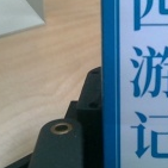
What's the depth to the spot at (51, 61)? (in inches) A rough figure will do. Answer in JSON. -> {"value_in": 13}
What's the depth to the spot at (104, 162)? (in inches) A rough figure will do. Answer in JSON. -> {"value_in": 3}
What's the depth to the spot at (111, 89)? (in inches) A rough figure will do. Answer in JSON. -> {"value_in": 3}
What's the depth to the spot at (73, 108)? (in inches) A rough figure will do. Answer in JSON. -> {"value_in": 4}
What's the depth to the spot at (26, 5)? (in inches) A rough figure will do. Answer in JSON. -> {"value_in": 14}
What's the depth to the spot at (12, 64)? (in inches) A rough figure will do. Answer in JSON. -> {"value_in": 12}
